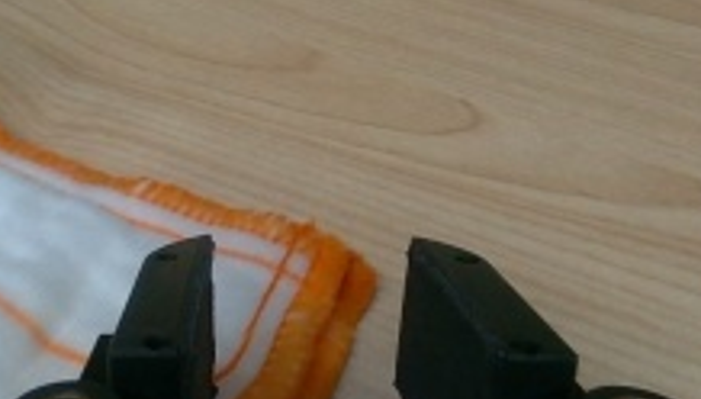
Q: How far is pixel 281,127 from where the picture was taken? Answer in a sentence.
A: It's about 6.5 inches away.
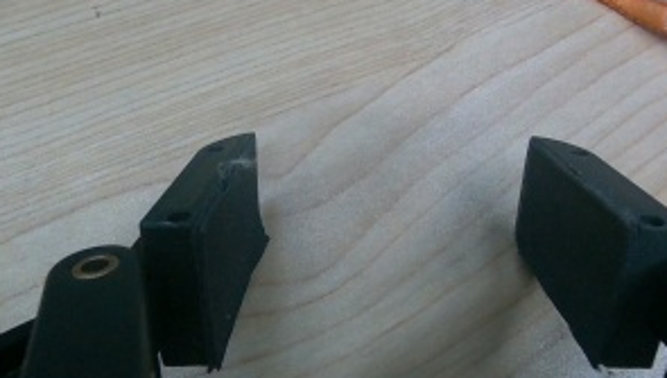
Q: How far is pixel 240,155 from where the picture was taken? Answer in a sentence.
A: It's about 3.3 inches away.
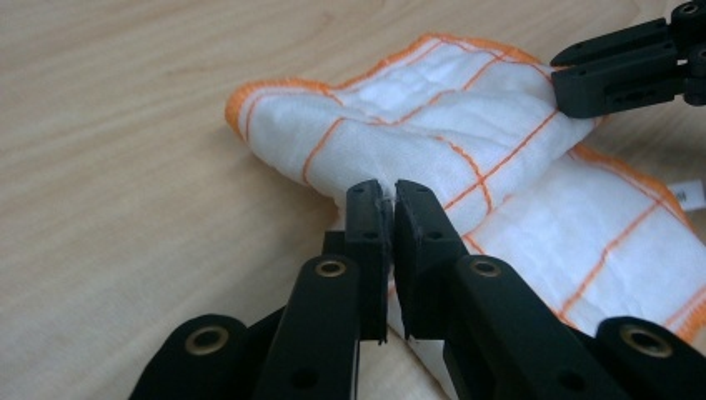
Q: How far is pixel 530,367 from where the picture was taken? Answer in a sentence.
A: It's about 1.9 inches away.
